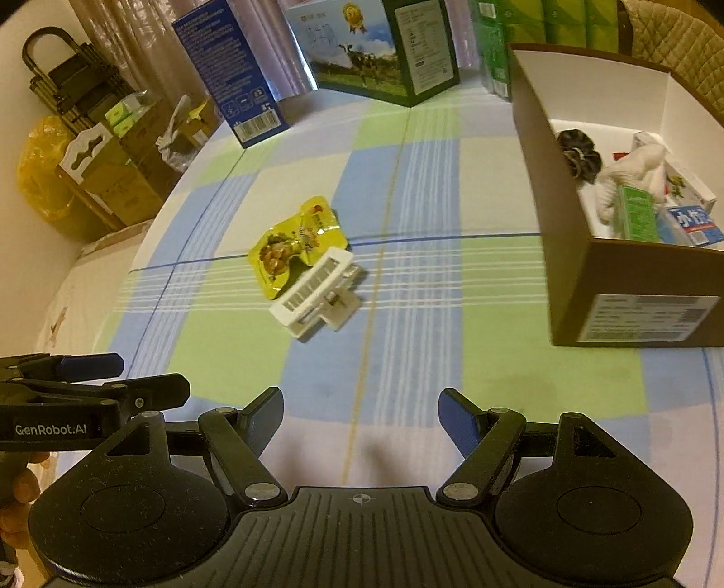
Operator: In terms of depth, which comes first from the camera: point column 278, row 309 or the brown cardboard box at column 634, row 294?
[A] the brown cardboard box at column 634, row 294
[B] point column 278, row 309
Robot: A
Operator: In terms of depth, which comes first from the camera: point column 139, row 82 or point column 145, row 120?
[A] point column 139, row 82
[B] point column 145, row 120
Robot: B
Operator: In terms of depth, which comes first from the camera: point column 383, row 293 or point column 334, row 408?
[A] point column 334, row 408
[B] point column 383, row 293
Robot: A
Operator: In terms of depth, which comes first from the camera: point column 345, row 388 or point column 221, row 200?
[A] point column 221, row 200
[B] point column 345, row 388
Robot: B
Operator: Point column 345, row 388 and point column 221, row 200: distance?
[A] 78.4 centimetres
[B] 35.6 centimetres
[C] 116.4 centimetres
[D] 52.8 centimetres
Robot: B
